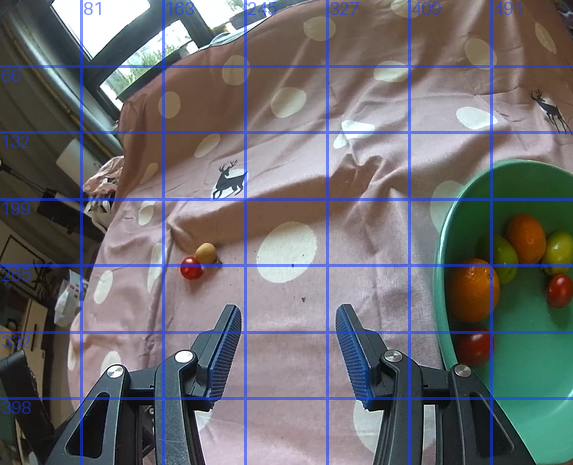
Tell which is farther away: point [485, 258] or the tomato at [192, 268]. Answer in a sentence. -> The tomato at [192, 268] is farther.
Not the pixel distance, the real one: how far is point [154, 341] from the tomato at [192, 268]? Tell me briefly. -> approx 9.9 cm
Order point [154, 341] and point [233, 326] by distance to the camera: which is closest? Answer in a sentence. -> The closer one is point [233, 326].
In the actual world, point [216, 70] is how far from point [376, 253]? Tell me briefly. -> 49.8 cm or so.
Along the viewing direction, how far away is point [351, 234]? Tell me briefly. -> Somewhere near 22.5 cm.
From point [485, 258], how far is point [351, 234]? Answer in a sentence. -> I get 12.4 cm.
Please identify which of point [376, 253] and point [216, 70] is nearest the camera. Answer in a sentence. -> Point [376, 253] is closer to the camera.
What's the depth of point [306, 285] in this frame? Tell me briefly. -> About 21.9 cm.
